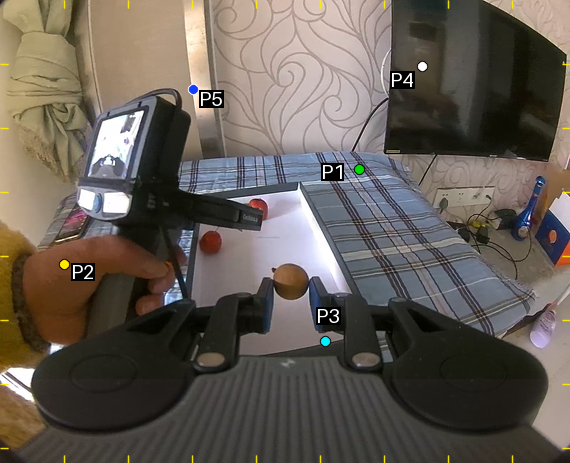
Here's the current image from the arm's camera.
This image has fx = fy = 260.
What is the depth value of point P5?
That's 0.571 m.
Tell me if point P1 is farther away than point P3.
Yes.
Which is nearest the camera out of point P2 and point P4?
Point P2, by the look of it.
